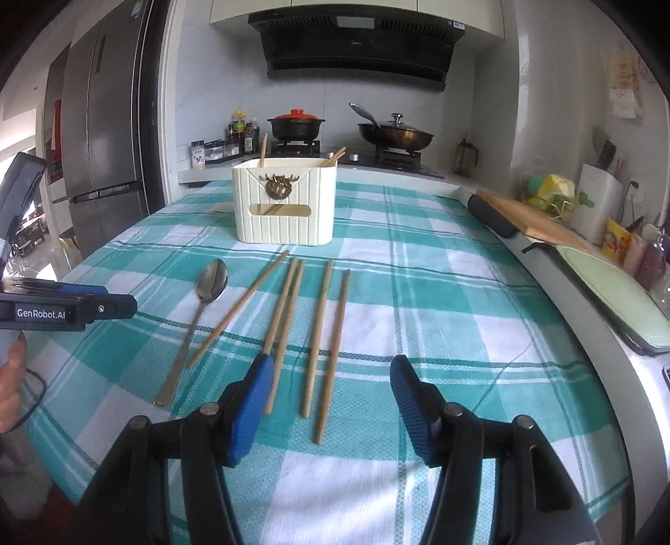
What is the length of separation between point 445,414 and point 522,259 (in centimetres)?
45.3

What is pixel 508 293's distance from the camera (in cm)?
32.2

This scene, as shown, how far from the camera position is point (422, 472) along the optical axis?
0.135 m

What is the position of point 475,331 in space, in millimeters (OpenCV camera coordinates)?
(163, 47, 254)

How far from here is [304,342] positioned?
23.7 centimetres

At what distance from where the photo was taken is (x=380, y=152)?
920 mm

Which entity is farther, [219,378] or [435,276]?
[435,276]

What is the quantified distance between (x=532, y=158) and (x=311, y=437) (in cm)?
109.6

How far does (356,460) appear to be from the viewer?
0.479ft

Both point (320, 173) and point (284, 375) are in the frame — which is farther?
point (320, 173)

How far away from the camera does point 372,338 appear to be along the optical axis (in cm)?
24.7

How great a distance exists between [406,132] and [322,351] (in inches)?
35.93

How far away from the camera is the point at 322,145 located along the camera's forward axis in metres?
1.220

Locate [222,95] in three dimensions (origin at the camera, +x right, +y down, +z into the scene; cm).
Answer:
(-53.8, -96.5, 92.3)

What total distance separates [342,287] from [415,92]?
1285mm

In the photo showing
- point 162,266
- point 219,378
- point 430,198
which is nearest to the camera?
point 219,378

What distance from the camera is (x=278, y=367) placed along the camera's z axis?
0.207 metres

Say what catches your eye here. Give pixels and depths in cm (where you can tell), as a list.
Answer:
- red-lidded pot [297, 124]: 88.4 cm
- cream utensil holder [285, 203]: 36.5 cm
- white knife block [595, 201]
- fridge [104, 138]
- cutting board [527, 217]: 42.7 cm
- wok [396, 134]: 81.4 cm
